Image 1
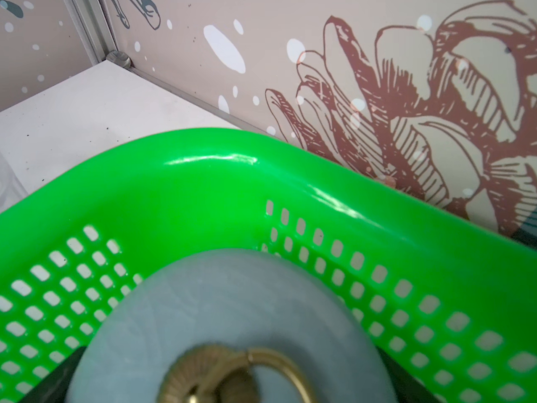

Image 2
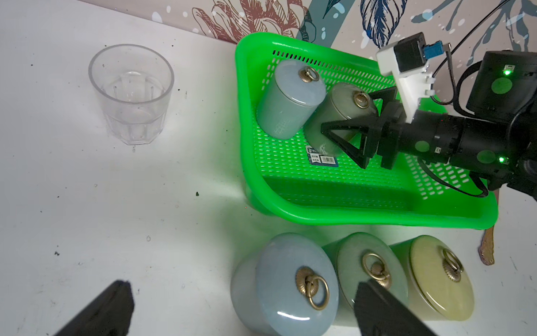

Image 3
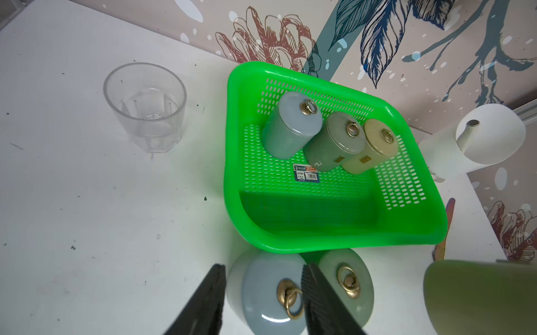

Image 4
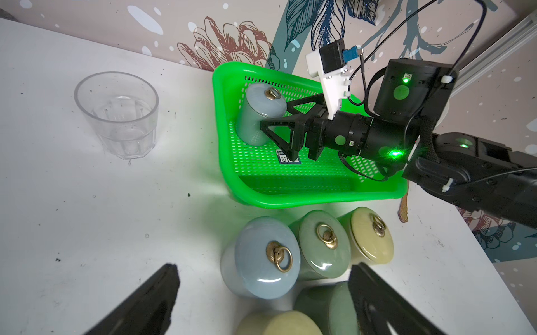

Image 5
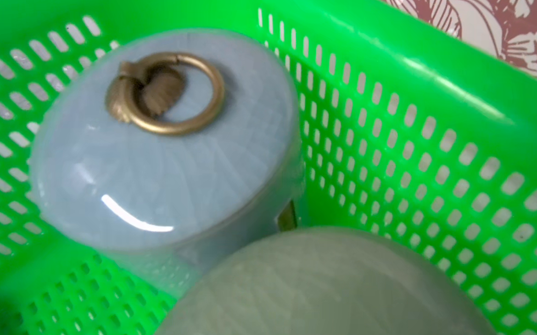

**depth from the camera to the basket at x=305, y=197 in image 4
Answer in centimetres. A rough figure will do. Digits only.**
26

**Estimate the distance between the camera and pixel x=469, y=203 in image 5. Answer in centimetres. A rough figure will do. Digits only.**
9

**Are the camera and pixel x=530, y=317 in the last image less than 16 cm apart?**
yes

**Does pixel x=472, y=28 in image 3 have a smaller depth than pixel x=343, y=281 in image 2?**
no

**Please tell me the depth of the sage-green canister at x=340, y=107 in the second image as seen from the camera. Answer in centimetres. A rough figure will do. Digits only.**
34

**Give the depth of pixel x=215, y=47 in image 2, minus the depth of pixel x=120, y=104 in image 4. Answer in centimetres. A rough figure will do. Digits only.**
17

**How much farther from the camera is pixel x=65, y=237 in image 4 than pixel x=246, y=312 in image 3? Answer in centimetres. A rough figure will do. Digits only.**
5

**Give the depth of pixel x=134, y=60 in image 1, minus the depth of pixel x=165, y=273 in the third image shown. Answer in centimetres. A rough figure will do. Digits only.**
18

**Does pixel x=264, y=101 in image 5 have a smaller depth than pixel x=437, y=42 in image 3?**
yes

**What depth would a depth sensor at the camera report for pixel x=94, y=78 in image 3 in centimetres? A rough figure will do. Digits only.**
29

